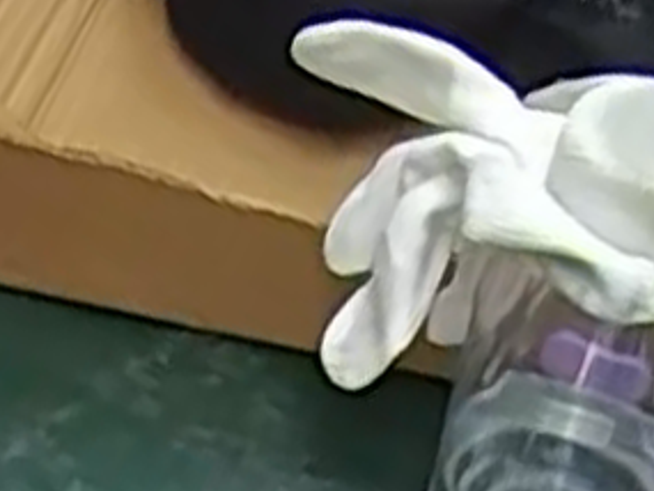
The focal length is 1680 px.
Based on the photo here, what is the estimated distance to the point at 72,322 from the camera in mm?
496

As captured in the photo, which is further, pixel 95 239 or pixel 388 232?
pixel 95 239

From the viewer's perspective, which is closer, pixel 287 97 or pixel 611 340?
pixel 611 340

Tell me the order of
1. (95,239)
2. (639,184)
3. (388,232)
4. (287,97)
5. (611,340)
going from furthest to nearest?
(287,97)
(95,239)
(611,340)
(388,232)
(639,184)

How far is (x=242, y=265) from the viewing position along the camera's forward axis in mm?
460

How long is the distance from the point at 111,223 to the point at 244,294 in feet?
0.141

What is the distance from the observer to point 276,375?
19.20 inches

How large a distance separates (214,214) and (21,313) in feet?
0.245

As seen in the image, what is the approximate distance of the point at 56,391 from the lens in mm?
475

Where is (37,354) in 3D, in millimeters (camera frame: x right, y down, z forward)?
(-83, 31, 485)

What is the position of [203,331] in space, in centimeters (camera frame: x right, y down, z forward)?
(-3.6, 2.5, 49.2)

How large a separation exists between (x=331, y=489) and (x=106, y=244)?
0.094 m

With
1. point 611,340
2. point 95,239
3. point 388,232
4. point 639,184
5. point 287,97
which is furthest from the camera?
point 287,97

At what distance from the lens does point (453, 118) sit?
0.384m

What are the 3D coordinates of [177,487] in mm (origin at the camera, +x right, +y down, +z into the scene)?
(-40, 65, 456)

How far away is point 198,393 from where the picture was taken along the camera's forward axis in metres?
0.482

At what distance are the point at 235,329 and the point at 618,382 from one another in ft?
0.371

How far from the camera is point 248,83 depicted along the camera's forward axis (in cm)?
58.1

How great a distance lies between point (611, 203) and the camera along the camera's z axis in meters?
0.342

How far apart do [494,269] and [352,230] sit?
0.118 feet

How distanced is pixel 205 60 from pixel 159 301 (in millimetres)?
142

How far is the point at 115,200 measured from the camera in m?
0.467

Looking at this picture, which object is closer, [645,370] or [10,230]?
[645,370]
